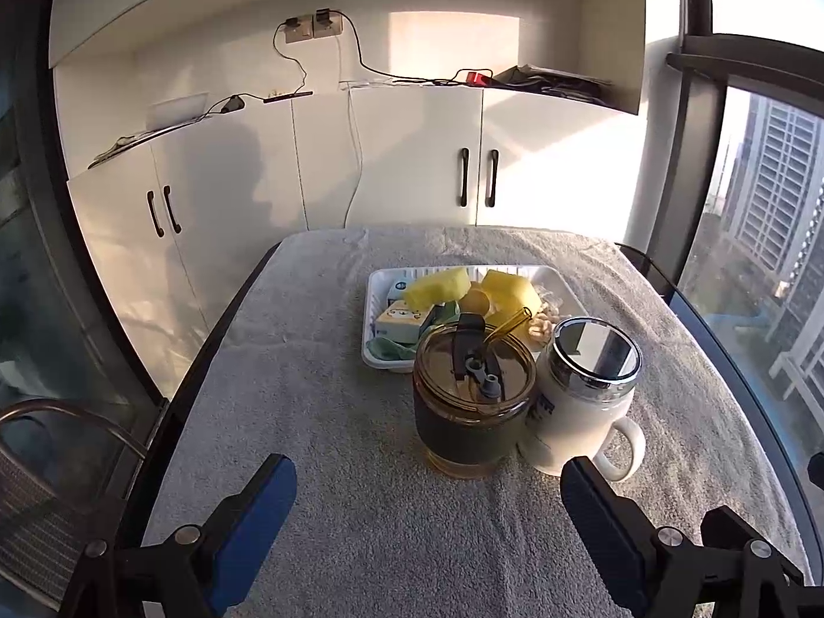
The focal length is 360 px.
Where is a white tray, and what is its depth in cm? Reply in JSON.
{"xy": [542, 276], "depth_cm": 50.5}
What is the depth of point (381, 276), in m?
0.488
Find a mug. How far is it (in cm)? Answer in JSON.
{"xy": [588, 369], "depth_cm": 22.9}
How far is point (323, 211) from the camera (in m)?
0.728
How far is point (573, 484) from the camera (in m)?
0.101
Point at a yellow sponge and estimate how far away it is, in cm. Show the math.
Pixel: (444, 286)
Endpoints: (404, 300), (468, 278)
Apparent size = √((468 - 404)² + (300 - 278)²) = 68 px
True size ≈ 7.6 cm
Distance from the camera = focal length × true size / apparent size = 360 × 7.6 / 68 = 40.2 cm
